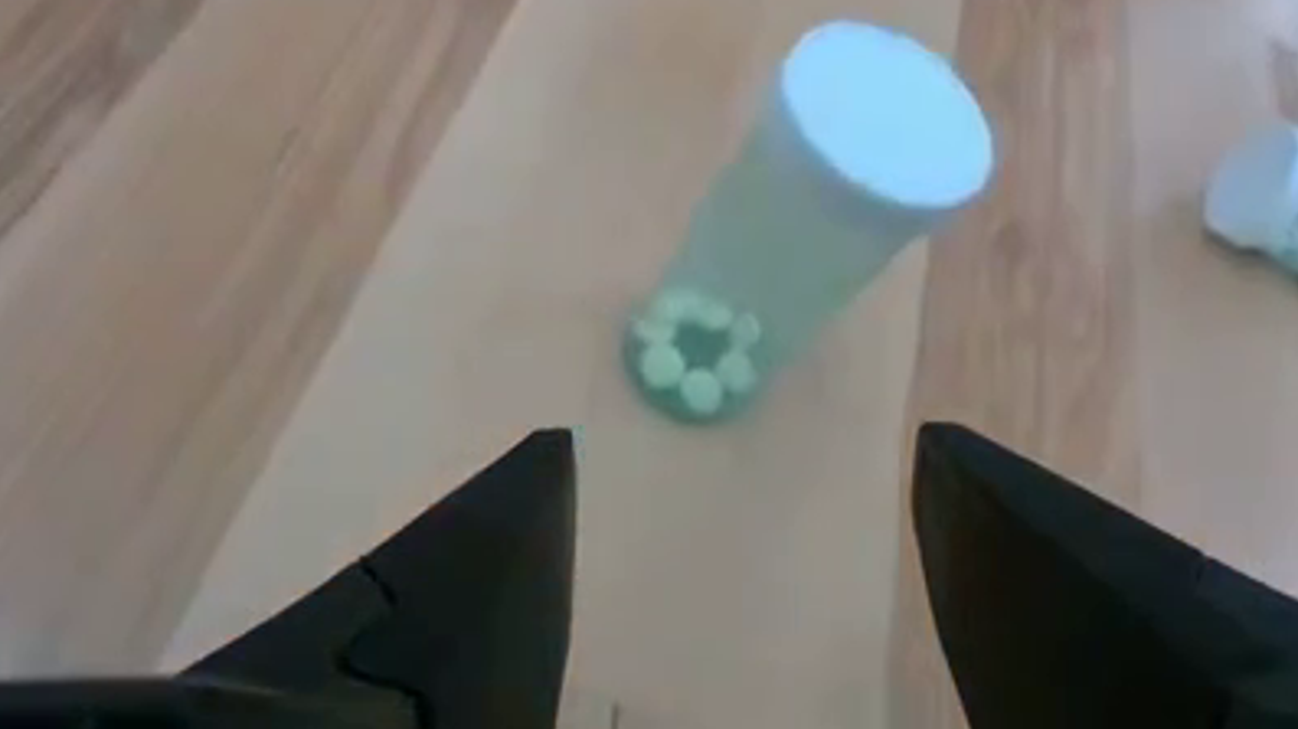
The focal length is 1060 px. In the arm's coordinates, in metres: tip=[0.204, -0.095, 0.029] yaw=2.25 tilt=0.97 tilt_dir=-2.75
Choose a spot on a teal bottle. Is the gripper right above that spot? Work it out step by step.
Teal bottle: at (812, 214)
Where the gripper would land: (605, 590)
Offset right in the picture ~ 0.004 m
Offset up in the picture ~ 0.027 m
Picture right, in the arm's axes = (cos(yaw), sin(yaw)) = (cos(2.25), sin(2.25)) = (-0.628, 0.778)
Picture up, in the arm's axes = (-sin(yaw), cos(yaw)) = (-0.778, -0.628)
Move = offset right * picture right + offset up * picture up = 0.004 * (-0.628, 0.778) + 0.027 * (-0.778, -0.628) = (-0.024, -0.014) m
New position = tip + move = (0.204, -0.095) + (-0.024, -0.014) = (0.180, -0.109) m
Length of the move = sqrt((-0.024)**2 + (-0.014)**2) = 0.028 m
Lined up (within 0.02 m)? 0.028 >= 0.02, so no
